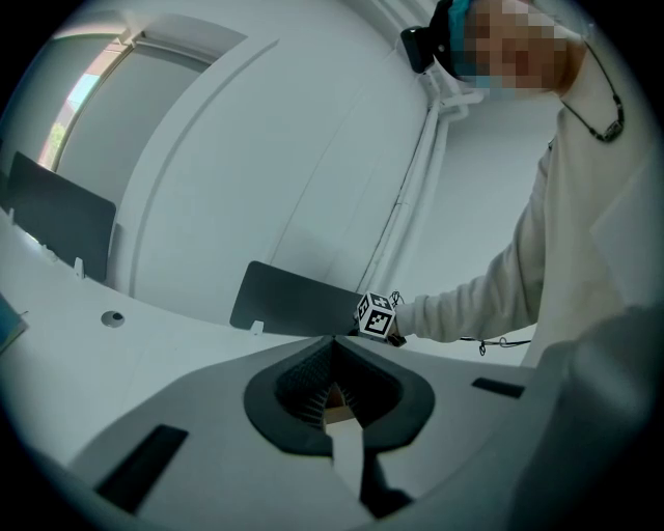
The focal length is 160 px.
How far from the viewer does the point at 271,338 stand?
514mm

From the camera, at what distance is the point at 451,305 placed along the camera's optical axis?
298 mm

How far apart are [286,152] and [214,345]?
2.232 ft

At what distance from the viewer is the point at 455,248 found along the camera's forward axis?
89.7 centimetres

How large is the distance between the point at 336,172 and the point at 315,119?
244 millimetres

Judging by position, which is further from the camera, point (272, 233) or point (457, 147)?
point (457, 147)

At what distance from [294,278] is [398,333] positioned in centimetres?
35.8

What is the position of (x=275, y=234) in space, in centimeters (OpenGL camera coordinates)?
(-21.5, 10.5, -56.6)

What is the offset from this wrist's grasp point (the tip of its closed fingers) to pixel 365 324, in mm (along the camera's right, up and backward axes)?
(65, -83, -221)

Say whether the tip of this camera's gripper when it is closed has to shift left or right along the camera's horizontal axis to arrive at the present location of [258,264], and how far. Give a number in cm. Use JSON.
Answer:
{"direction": "left", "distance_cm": 22.9}

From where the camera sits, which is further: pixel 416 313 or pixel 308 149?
pixel 308 149

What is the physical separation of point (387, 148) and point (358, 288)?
821mm

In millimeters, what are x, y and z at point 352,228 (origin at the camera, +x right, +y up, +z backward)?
(96, 167, -753)

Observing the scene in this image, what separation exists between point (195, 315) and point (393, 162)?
1.224 m

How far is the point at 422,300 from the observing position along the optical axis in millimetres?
345

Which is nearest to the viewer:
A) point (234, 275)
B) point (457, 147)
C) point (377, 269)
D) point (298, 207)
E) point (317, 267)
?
point (234, 275)

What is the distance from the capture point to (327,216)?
2.177 feet

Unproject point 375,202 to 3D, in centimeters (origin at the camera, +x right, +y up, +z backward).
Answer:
(22.7, 32.1, -79.3)

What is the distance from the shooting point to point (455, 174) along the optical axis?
3.237ft

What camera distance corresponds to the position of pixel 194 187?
37.6 cm

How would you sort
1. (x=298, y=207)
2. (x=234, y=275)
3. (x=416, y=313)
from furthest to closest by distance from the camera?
(x=298, y=207) → (x=234, y=275) → (x=416, y=313)

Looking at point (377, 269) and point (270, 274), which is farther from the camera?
point (377, 269)

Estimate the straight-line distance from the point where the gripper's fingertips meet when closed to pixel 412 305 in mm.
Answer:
312

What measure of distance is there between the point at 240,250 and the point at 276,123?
0.487 metres

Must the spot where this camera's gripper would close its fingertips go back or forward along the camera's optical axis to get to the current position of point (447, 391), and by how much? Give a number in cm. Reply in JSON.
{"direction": "back", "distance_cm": 7.3}

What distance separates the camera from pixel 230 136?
38.5cm

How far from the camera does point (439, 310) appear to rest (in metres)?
0.311
